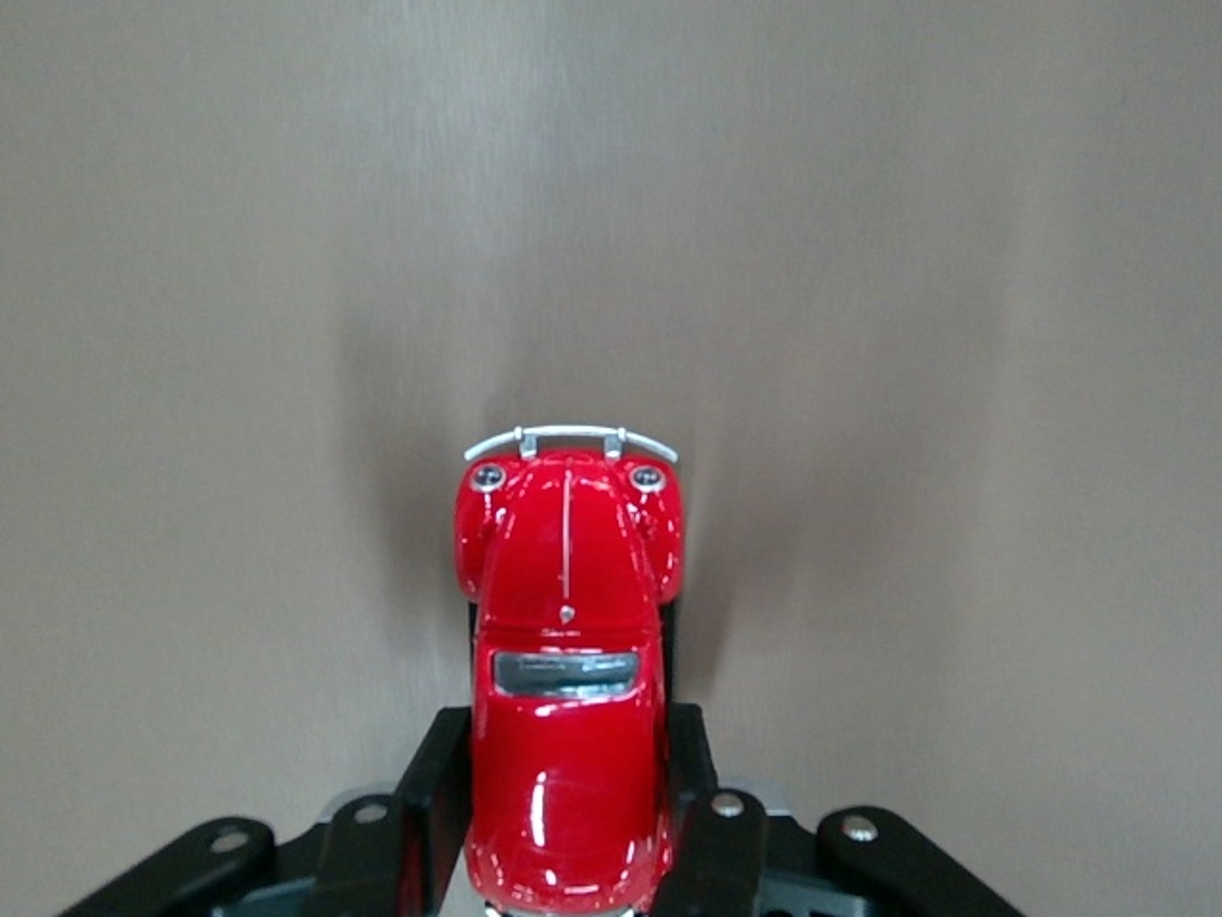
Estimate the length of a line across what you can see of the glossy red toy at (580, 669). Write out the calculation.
True span ~ 3.4 cm
Edge pixels: (474, 669), (661, 669)
Span in the image = 661 - 474 = 187 px
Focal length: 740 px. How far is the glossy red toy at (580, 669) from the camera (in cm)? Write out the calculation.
Distance = focal length * true span / span in the image = 740 * 3.4 / 187 = 13.5 cm
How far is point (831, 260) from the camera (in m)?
0.15
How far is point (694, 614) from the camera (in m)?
0.17
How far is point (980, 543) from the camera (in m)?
0.17
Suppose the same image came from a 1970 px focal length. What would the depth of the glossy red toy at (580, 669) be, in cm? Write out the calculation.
Distance = focal length * true span / span in the image = 1970 * 3.4 / 187 = 35.8 cm
